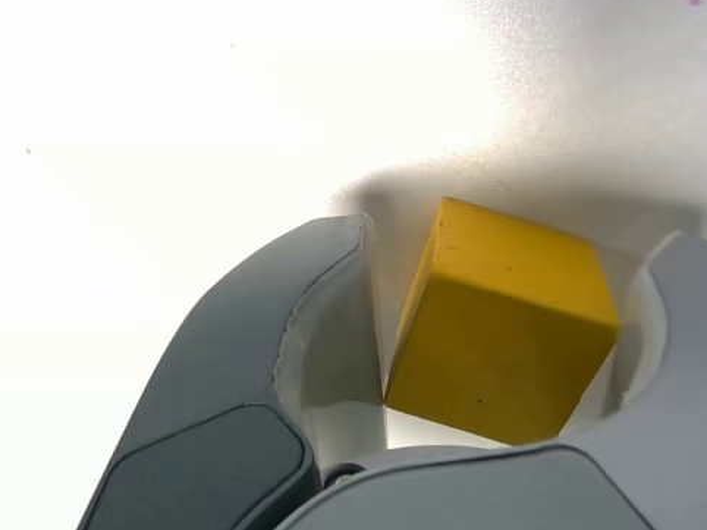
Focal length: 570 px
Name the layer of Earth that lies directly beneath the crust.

The mantle

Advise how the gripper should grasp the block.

Line the fingers up with two opposite flat faces of the block, then close them gently.

When you look at this photo, can you tell me which of the two, the spot at [216, 455] or the yellow cube near [508, 319], is positioned farther away from the camera that took it?

The yellow cube near [508, 319] is further away.

From where this photo was taken, how far away is the spot at [239, 195], in centimetres?

Somewhere near 15.8cm.

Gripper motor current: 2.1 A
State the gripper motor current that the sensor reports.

2.1 A

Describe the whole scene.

A yellow block sits on a pale, glossy surface between the grey fingers of a gripper. The surface is brightly lit on the left and more shaded around the block. Otherwise the surface is mostly bare, with just a few tiny specks.

What's the depth of the spot at [175, 44] in this frame, in centimetres?

Around 14.0cm.

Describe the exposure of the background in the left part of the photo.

Very bright and overexposed

